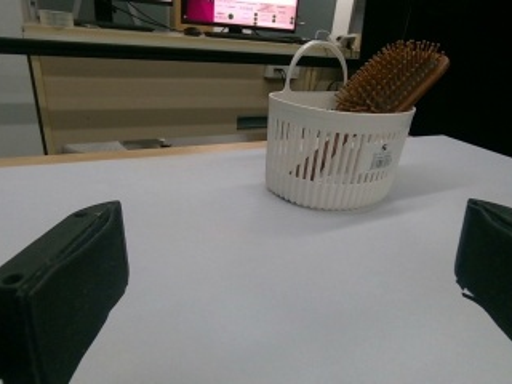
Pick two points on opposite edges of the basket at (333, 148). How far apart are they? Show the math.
Physical size: about 13.7 cm
Edge pixels: (267, 134), (396, 167)
Size in pixels = sqrt((396 - 267)^2 + (167 - 134)^2) = 133 px
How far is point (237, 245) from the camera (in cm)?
28.5
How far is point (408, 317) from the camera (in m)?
0.224
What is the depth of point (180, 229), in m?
0.300
